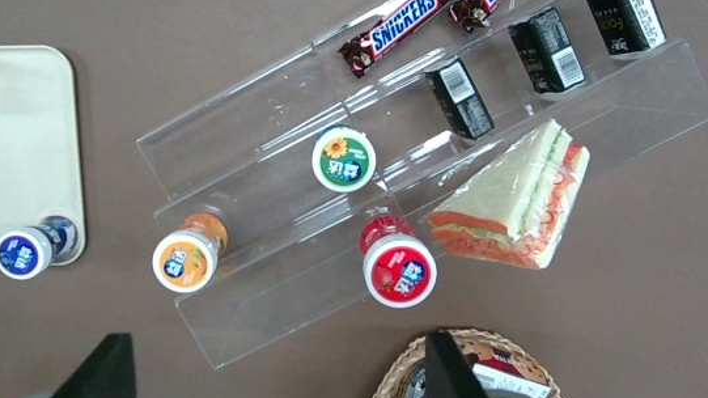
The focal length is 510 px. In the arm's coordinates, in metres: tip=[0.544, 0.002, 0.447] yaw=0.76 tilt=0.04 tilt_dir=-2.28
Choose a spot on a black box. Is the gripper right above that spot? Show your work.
Black box: at (450, 84)
Spot straight below the gripper: (318, 182)
Error right in the image ≈ 0.119 m
Error up in the image ≈ 0.083 m
Image right, in the arm's axes = (cos(yaw), sin(yaw)) = (cos(0.76), sin(0.76)) = (0.725, 0.689)
Image up, in the arm's axes = (-sin(yaw), cos(yaw)) = (-0.689, 0.725)
Move = error right · image right + error up · image up = 0.119 · (0.725, 0.689) + 0.083 · (-0.689, 0.725) = (0.029, 0.142) m
Goal = tip + move = (0.544, 0.002) + (0.029, 0.142) = (0.573, 0.144) m
Distance to move = √(0.029² + 0.142²) = 0.145 m
Lined up (within 0.02 m)? 0.145 ≥ 0.02, so no
